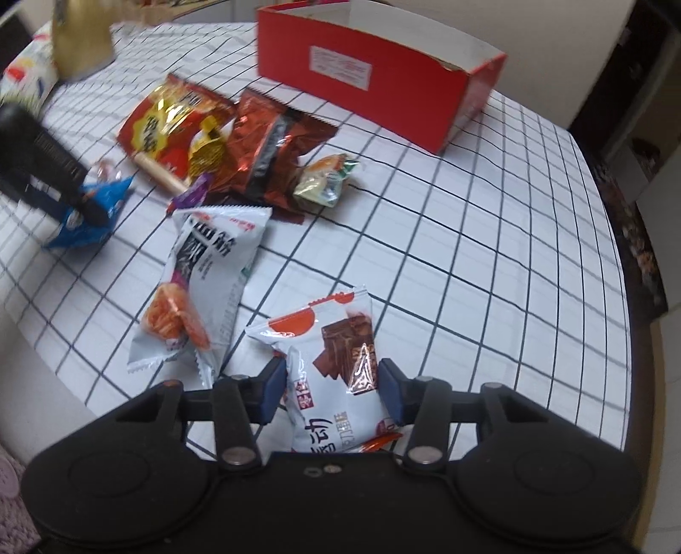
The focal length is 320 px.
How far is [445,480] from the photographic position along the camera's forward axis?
0.164ft

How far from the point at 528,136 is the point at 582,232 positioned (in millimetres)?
192

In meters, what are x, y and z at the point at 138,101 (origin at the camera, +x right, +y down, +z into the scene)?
(-0.272, -0.262, 0.319)

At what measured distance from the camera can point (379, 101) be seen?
0.980 ft

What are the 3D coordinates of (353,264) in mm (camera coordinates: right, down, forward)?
(15, -19, 232)

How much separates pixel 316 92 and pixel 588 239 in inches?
15.10

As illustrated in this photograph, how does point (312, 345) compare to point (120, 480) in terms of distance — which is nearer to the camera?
point (120, 480)

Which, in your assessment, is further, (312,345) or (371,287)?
(371,287)

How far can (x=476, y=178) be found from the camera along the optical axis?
30.3 centimetres

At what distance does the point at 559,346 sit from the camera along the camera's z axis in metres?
0.22

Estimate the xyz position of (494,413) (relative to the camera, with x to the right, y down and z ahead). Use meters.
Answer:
(0.043, 0.032, 0.072)

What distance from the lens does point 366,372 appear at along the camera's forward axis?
0.15 metres

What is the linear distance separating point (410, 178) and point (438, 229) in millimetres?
63

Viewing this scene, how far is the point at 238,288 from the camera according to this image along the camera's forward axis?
0.21 meters

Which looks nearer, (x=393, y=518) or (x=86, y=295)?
(x=393, y=518)

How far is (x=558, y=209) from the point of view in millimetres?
306

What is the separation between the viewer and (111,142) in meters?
0.28

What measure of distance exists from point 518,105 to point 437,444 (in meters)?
0.62

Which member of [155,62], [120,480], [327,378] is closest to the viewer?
[120,480]

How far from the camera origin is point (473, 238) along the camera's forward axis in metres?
0.26

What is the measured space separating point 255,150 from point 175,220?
76mm

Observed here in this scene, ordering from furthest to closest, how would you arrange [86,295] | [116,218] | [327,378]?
[116,218] → [86,295] → [327,378]

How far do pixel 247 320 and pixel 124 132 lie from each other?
0.754ft
